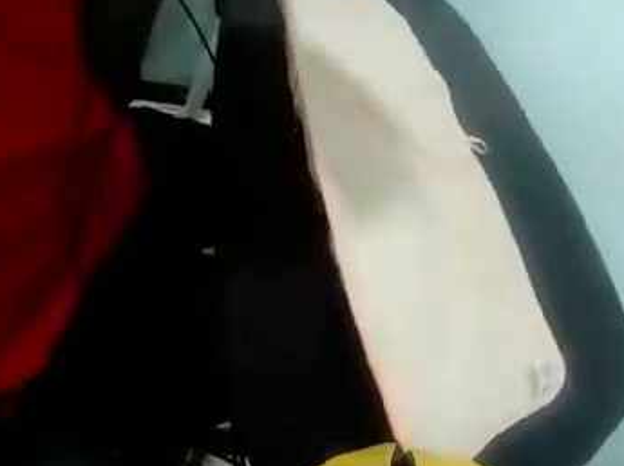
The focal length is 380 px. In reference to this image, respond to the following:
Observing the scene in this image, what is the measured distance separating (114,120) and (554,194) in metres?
0.677

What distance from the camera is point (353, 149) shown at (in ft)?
1.108

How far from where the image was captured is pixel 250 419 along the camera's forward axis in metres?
0.200

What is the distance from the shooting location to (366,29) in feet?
1.649

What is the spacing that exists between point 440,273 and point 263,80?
0.830 feet

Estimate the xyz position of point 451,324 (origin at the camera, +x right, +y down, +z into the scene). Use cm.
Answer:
(11.6, 7.7, 29.8)

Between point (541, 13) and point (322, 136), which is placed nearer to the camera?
point (322, 136)

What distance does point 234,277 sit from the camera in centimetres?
24.5

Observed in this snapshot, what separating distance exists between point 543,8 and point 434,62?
0.462 meters

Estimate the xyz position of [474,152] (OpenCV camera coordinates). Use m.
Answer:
(0.214, -0.114, 0.474)

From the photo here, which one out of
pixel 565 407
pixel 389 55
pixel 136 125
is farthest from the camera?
pixel 389 55

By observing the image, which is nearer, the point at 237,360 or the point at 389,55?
the point at 237,360

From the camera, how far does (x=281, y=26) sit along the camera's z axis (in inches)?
16.65

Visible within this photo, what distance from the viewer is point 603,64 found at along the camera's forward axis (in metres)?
0.583

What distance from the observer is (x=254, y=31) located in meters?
0.397

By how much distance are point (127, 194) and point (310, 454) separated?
299mm

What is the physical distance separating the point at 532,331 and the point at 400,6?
685 mm

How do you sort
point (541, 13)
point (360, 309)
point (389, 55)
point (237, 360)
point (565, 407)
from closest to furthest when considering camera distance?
point (237, 360), point (360, 309), point (565, 407), point (389, 55), point (541, 13)

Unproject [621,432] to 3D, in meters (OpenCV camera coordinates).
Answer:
(0.584, 0.391, 0.482)

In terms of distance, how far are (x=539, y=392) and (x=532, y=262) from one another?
0.174 metres

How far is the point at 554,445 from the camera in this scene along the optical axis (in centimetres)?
28.3

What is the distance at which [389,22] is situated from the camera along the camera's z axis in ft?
1.863
